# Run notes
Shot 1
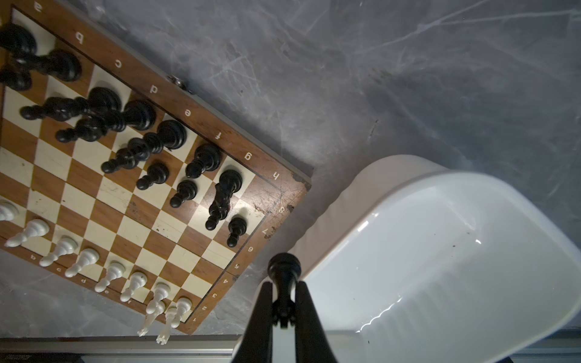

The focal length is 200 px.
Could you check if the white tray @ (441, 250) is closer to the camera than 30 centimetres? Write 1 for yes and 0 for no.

1

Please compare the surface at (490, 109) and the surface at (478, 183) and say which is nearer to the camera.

surface at (478, 183)

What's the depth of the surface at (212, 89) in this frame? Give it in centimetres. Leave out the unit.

15.3

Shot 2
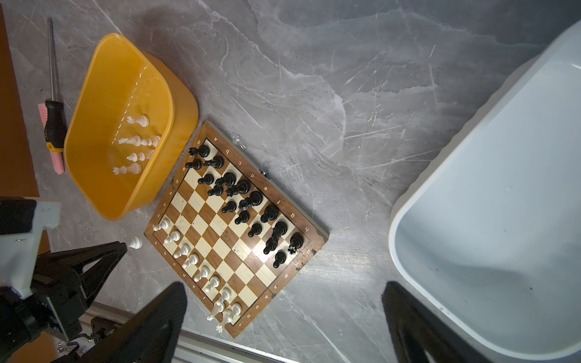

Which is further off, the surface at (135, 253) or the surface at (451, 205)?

surface at (135, 253)

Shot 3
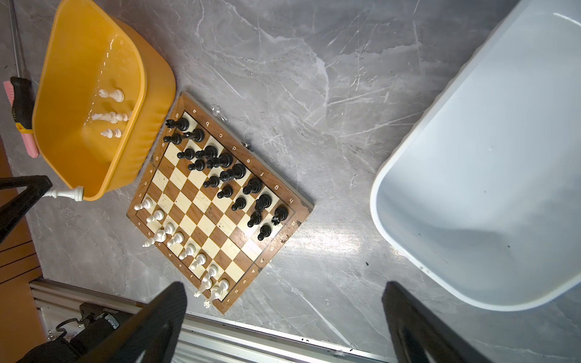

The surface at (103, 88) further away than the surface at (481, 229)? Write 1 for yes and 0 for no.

1

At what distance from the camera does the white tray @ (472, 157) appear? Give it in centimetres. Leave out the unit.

21.4

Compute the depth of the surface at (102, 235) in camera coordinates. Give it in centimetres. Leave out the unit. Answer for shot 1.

19.3

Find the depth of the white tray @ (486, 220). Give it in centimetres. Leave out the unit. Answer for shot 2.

22.0

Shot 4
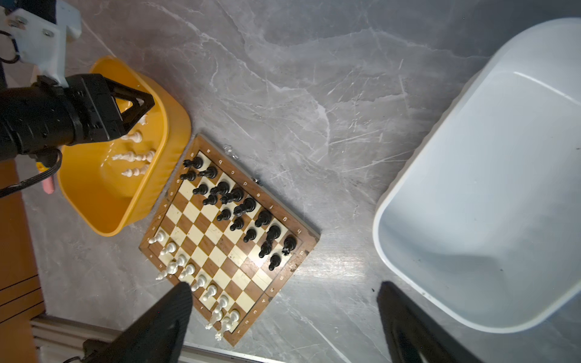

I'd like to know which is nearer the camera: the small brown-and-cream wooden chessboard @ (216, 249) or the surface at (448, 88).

surface at (448, 88)

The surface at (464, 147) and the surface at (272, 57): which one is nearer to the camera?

surface at (464, 147)

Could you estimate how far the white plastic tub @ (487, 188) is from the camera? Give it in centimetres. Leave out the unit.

23.3

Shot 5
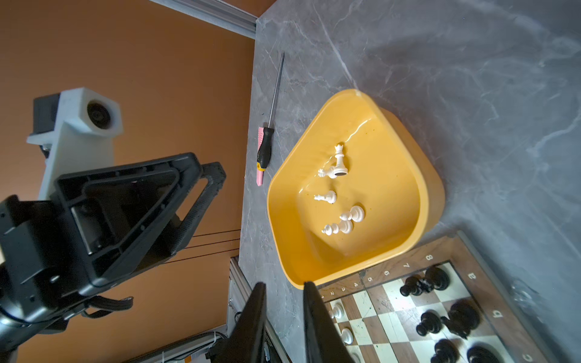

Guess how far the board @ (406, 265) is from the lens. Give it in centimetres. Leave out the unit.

20.9

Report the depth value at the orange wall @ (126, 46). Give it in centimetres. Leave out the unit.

48.2

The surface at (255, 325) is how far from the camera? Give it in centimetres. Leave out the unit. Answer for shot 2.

34.2

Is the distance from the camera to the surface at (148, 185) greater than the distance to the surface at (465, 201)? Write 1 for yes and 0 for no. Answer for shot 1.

0

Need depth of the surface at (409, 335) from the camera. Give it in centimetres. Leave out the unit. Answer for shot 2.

7.8

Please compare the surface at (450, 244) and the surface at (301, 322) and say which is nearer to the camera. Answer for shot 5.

surface at (450, 244)

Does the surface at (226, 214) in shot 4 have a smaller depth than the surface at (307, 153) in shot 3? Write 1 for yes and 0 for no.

0

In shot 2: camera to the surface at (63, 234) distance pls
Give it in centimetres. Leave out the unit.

49.6

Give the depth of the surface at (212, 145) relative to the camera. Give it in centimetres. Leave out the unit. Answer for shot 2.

30.4

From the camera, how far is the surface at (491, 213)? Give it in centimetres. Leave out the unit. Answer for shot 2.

21.7

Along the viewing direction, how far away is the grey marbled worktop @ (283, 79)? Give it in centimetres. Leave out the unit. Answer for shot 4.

28.8

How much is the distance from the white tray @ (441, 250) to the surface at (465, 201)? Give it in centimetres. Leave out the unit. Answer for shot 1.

5.4

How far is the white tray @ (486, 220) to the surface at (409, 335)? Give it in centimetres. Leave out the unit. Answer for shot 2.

22.2

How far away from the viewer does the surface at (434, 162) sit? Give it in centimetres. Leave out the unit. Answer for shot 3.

22.4

